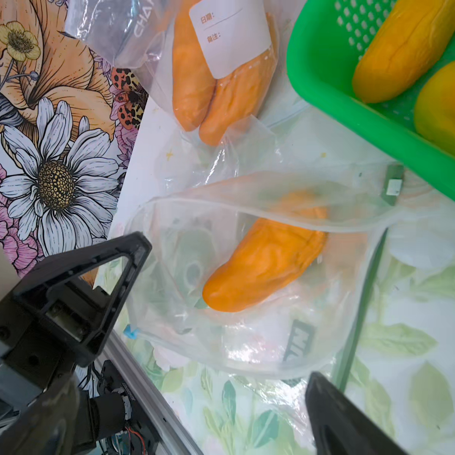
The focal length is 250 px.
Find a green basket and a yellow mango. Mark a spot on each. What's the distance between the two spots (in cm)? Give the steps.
Green basket: pixel (320, 70), depth ~ 23.0 cm
Yellow mango: pixel (411, 41), depth ~ 20.7 cm
Difference across the image ~ 6.3 cm
Depth difference = 23.0 - 20.7 = 2.3 cm
Straight-line distance = sqrt(difference across the image**2 + depth difference**2) = sqrt(6.3**2 + 2.3**2) = 6.7 cm
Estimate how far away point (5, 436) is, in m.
0.066
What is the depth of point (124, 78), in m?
0.612
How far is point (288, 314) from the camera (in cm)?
29.4
